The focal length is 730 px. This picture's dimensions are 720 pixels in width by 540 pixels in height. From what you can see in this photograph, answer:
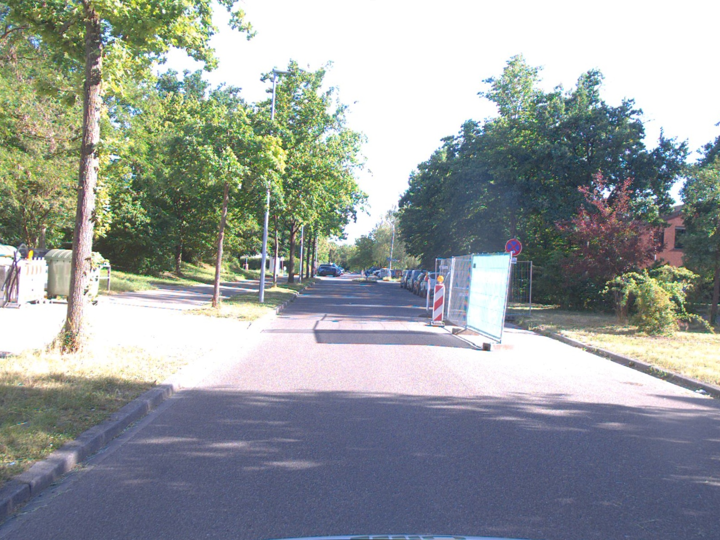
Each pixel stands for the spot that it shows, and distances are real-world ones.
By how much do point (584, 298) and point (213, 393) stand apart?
2475 centimetres

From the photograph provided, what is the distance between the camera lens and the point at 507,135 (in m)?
34.7

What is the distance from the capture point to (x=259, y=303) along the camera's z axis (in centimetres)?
2737

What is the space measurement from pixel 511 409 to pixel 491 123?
2770 cm

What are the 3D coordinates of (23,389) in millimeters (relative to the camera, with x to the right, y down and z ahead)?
(-3652, 1237, 7941)

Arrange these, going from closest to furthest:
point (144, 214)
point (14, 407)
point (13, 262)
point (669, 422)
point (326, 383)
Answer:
point (14, 407), point (669, 422), point (326, 383), point (13, 262), point (144, 214)

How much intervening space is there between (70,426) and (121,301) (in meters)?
18.0

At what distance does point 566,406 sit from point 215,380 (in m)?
4.68

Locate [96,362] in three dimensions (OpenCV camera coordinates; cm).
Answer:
(-361, 120, 1001)

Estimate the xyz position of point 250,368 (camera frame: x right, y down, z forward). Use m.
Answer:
(-1.72, 1.48, 11.45)

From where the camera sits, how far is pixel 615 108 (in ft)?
112

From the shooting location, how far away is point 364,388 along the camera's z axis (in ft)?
31.3

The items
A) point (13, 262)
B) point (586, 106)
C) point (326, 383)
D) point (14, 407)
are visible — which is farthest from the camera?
point (586, 106)

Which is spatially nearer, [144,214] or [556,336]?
[556,336]

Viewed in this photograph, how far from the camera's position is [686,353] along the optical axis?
15.1 metres

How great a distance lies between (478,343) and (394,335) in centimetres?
204

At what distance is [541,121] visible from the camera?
112 feet

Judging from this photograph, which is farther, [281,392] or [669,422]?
[281,392]

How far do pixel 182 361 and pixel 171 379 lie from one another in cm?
175

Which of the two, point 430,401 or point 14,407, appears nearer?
point 14,407

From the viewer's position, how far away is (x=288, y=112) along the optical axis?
33356 millimetres

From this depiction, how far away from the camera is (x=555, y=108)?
3425 centimetres

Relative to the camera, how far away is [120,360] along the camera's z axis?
10395 mm
